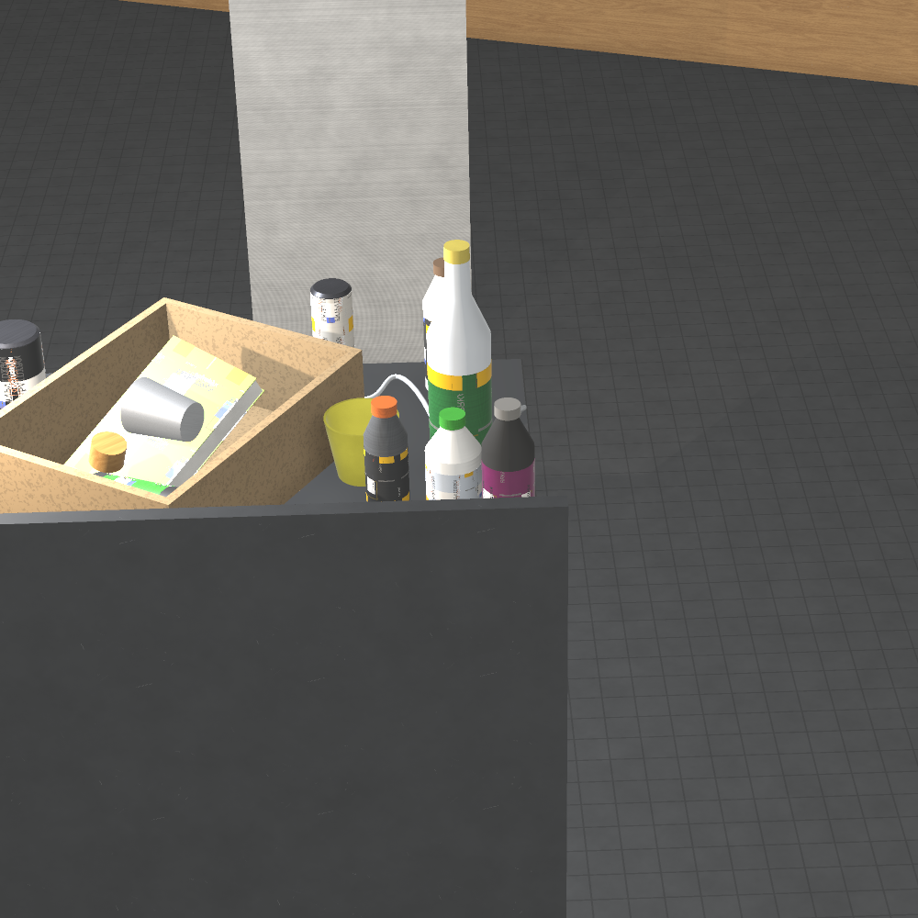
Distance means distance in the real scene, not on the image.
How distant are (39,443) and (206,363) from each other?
0.22 m

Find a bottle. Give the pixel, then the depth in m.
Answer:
[386,453], 2.636 m

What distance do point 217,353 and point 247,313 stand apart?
1.77 meters

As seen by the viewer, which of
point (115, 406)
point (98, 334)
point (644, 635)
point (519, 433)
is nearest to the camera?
point (519, 433)

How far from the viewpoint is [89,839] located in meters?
2.46

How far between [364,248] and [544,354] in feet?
1.41

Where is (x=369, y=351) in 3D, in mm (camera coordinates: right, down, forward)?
(-175, -211, 4452)

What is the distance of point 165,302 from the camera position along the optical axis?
2.91 meters

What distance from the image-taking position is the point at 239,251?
4910mm

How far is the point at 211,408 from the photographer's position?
2710 mm

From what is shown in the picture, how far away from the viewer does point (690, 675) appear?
11.779 ft

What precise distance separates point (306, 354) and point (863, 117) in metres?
2.96

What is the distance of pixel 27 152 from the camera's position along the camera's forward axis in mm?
5386

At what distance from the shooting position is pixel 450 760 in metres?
2.41

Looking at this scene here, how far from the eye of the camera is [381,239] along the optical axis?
432.6 centimetres

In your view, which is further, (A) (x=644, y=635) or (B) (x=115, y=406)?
(A) (x=644, y=635)

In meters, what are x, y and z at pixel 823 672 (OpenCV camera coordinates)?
(0.575, 0.337, 3.589)

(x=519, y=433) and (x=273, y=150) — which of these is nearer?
(x=519, y=433)
